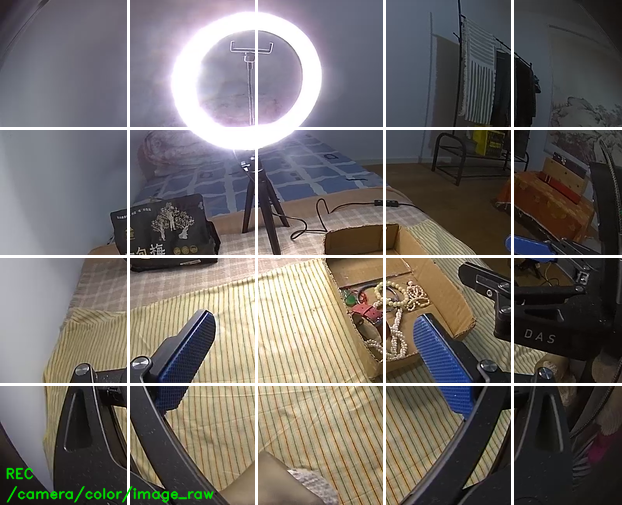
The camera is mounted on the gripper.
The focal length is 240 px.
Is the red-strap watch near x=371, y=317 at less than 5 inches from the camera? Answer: No.
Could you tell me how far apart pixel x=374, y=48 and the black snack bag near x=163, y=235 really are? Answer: 75.2 inches.
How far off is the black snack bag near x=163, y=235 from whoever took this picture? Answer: 16.4 inches.
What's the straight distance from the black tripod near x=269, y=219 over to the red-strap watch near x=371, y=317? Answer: 11.3 inches.
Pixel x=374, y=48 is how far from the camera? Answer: 52.3 inches.
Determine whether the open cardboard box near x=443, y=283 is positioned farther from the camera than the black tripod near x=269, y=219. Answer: No.
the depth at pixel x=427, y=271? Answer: 15.1 inches.
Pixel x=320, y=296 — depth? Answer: 15.6 inches.
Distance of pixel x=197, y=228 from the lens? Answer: 16.8 inches.
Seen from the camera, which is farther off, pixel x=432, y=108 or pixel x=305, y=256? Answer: Pixel x=432, y=108.
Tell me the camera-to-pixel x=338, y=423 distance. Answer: 9.1 inches.
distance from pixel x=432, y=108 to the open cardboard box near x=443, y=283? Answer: 83.7 inches.
